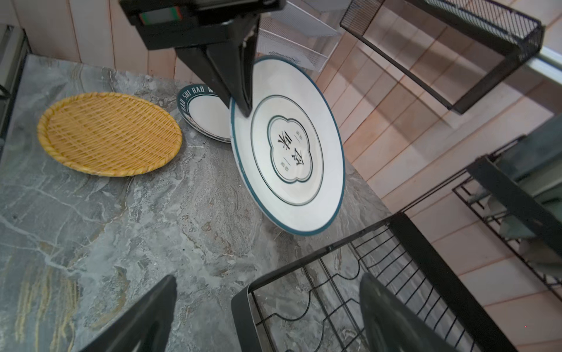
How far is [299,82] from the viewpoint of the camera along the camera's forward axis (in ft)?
0.920

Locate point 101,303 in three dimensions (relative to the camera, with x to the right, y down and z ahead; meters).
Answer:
(-0.167, 0.124, 0.198)

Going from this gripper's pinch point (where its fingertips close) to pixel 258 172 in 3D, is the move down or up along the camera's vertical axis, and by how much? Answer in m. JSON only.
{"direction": "up", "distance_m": 0.051}

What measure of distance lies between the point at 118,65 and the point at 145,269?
49.8 centimetres

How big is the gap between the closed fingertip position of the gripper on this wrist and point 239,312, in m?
0.140

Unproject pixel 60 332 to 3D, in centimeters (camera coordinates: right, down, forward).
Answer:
(-18.6, 13.5, 17.6)

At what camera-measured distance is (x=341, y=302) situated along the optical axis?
31.1 cm

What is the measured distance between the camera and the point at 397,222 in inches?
17.02

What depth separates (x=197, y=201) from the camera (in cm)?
31.3

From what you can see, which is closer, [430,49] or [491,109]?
[491,109]

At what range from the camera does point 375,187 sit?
59.9cm

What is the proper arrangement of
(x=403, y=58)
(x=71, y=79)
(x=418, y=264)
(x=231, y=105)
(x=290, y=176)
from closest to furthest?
(x=231, y=105), (x=290, y=176), (x=71, y=79), (x=418, y=264), (x=403, y=58)

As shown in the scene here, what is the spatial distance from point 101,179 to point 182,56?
0.764ft

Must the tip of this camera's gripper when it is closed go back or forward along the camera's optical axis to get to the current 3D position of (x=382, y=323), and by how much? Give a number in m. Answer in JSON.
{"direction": "back", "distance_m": 0.017}

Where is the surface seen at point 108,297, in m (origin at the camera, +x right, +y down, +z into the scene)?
(-0.164, 0.121, 0.203)

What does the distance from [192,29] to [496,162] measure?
27.9 centimetres

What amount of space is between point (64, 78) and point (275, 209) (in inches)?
17.64

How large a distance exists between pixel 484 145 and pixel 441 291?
0.303 metres

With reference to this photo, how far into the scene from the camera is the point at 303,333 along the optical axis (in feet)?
0.853

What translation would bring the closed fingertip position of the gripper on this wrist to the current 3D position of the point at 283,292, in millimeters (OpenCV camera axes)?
(24, 111, 187)

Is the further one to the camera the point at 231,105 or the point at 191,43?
the point at 231,105

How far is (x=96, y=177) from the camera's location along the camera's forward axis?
27.1 centimetres

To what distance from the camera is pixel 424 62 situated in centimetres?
49.2

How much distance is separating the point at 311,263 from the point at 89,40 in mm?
637

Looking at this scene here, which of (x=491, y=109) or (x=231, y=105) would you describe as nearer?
(x=231, y=105)

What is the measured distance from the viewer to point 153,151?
321 mm

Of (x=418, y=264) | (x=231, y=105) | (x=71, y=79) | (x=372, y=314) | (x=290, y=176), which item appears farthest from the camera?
(x=418, y=264)
